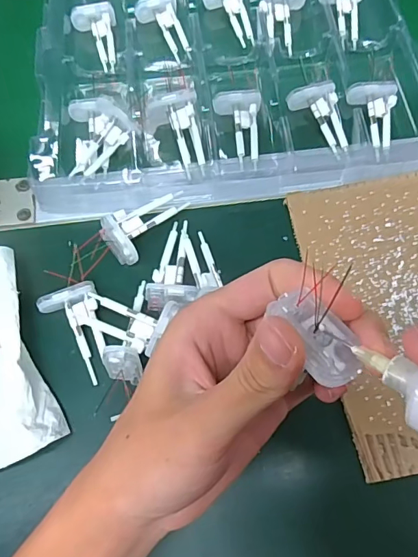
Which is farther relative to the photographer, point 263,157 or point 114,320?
point 263,157

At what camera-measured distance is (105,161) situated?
353mm

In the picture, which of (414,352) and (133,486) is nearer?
(414,352)

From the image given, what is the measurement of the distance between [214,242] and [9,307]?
14.0 centimetres

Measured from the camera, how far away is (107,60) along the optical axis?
0.395 m

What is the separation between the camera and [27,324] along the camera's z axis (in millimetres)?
309

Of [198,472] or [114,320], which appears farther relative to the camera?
[114,320]

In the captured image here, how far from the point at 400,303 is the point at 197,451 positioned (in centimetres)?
19.8

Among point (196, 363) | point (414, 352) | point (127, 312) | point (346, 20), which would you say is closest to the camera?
point (414, 352)

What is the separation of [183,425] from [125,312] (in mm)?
136

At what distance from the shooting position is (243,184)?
1.131ft

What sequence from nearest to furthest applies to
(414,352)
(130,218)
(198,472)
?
(414,352) < (198,472) < (130,218)

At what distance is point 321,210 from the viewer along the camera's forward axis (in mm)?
331

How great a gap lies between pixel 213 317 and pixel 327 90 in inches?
9.92

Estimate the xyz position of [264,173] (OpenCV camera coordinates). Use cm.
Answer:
(4.2, -8.0, 34.8)

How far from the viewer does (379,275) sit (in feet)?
1.023

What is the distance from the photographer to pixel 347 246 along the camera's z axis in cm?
32.0

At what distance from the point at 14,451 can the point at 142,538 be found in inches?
4.25

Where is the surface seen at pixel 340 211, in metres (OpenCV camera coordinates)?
(0.095, -0.049, 0.330)

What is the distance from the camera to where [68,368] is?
29.9cm

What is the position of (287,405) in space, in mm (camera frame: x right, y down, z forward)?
(38, 61, 221)

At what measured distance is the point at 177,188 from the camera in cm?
34.3
